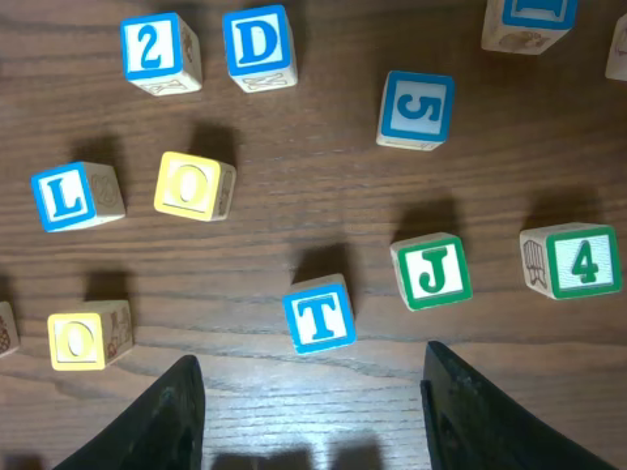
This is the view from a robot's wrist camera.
Which side of the gripper, from the camera's view, would a correct description put the small wooden cube at (89, 330) on, left or right?

left

Should a stitched panorama frame go on the right or left edge to reveal more space on the yellow cube at (196, 180)'s side of the gripper?

left

Excluding the object nearer the left edge of the view, which one remains, the yellow cube at (196, 180) or the small wooden cube at (89, 330)?

the yellow cube

